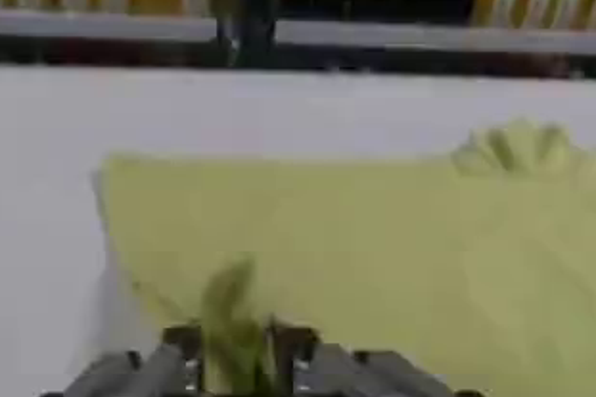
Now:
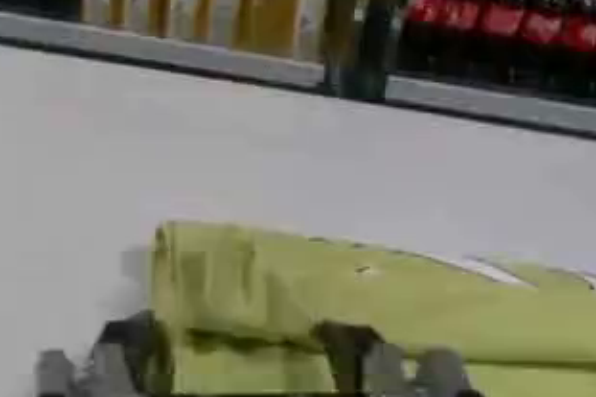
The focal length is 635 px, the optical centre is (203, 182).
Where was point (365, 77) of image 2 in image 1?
[255, 25]
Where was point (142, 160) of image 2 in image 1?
[84, 168]
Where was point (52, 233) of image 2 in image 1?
[33, 251]
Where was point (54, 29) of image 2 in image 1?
out of view
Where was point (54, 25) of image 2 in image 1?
out of view
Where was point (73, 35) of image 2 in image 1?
out of view
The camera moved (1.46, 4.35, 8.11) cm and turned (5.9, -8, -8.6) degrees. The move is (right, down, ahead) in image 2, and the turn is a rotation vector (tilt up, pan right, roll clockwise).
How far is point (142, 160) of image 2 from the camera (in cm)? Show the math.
Match in image 1: (84, 168)
Lens distortion: small
Corrected for the turn = (84, 168) rotated by (-5.9, 8, 8.6) degrees = (172, 222)
Disparity in y = 222 - 160 = 62 px
Pixels from centre = 222 - 182 = 40 px
Depth = (focal length × move down - pixels from centre × move ahead) / disparity = (635 × 4.35 - 40 × 8.11) / 62 = (2762.25 - 324.4) / 62 = 2437.85 / 62 = 39.3 cm
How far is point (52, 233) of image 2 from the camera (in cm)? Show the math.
Match in image 1: (33, 251)
Lens distortion: small
Corrected for the turn = (33, 251) rotated by (-5.9, 8, 8.6) degrees = (110, 296)
Disparity in y = 296 - 233 = 63 px
Pixels from centre = 296 - 182 = 114 px
Depth = (focal length × move down - pixels from centre × move ahead) / disparity = (635 × 4.35 - 114 × 8.11) / 63 = (2762.25 - 924.54) / 63 = 1837.71 / 63 = 29.2 cm
